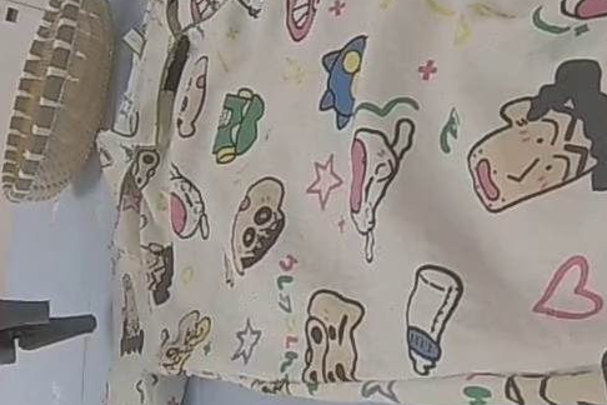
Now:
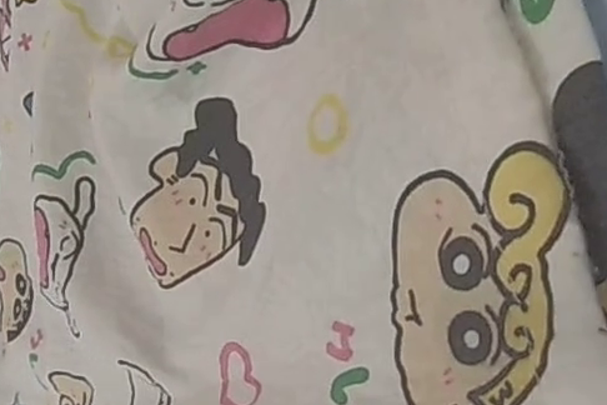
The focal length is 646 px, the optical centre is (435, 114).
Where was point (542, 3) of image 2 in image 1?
out of view
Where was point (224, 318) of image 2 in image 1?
[577, 236]
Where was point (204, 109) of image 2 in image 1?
[567, 68]
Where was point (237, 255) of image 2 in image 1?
[590, 183]
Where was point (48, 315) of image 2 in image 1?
[329, 240]
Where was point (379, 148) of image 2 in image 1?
out of view
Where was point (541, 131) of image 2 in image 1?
out of view
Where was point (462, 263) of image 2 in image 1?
out of view
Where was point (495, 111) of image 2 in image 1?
out of view
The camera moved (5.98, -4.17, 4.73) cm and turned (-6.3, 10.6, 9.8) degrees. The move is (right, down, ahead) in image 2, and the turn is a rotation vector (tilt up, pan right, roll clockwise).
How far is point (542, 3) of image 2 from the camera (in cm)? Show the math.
Same point in image 1: out of view, so can't triangulate
Estimated depth: about 10.0 cm
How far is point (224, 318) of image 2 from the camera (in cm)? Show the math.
Same point in image 1: (577, 236)
Lens distortion: too large to triangulate
Estimated depth: about 15.8 cm
